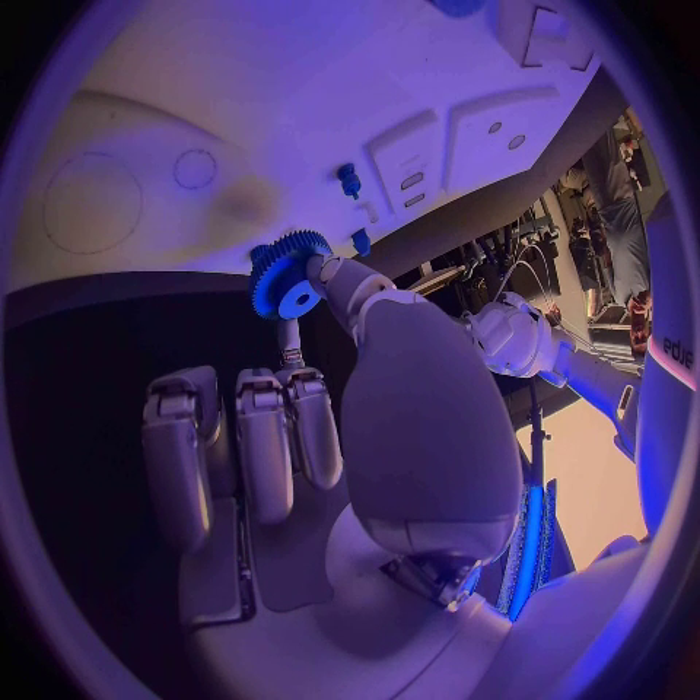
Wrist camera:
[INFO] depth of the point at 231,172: 86mm
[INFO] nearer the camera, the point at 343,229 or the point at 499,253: The point at 343,229
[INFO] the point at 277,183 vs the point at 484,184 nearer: The point at 277,183
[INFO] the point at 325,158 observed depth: 109mm
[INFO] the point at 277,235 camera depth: 170mm
